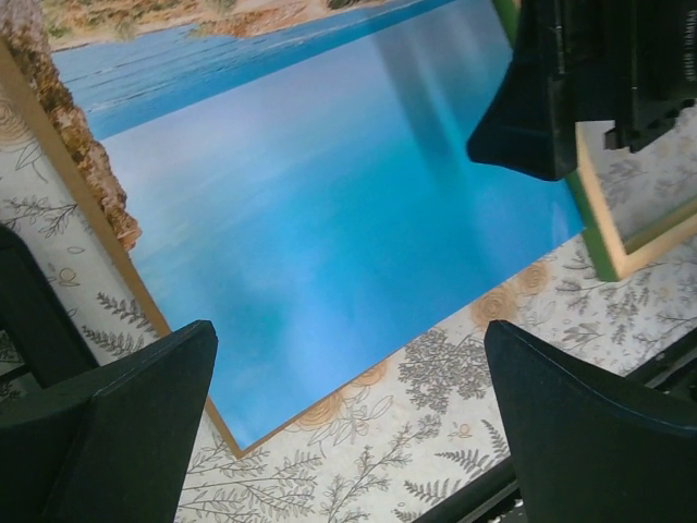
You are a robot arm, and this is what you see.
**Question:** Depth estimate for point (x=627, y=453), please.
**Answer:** 2.8 in

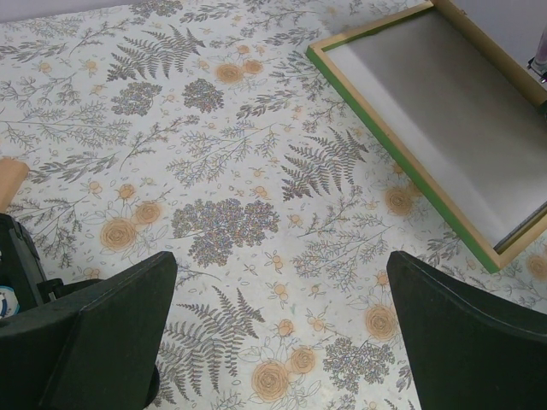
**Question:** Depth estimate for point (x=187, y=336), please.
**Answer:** 15.6 in

